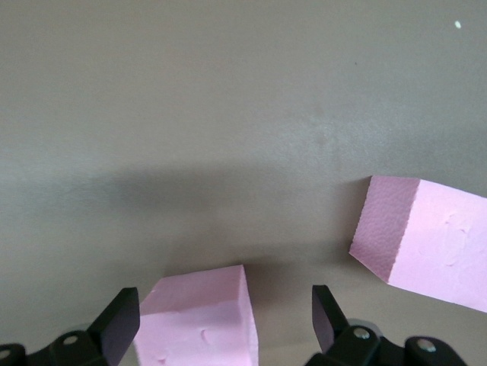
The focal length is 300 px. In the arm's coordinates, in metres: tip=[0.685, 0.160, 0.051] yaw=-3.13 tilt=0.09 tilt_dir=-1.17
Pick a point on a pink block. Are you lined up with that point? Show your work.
Pink block: pixel (202, 317)
Spot straight below the gripper: (228, 279)
Gap right in the image: about -0.013 m
Gap up in the image: about -0.014 m
Image right, in the arm's axes = (cos(yaw), sin(yaw)) = (cos(-3.13), sin(-3.13)) = (-1.000, -0.012)
Image up, in the arm's axes = (-sin(yaw), cos(yaw)) = (0.012, -1.000)
Move = gap right * image right + gap up * image up = -0.013 * (-1.000, -0.012) + (-0.014) * (0.012, -1.000) = (0.013, 0.014) m
Goal = tip + move = (0.685, 0.160) + (0.013, 0.014) = (0.698, 0.174) m
Length of the move = sqrt(0.013^2 + 0.014^2) = 0.019 m
Lined up (within 0.02 m)? 0.019 < 0.02, so yes
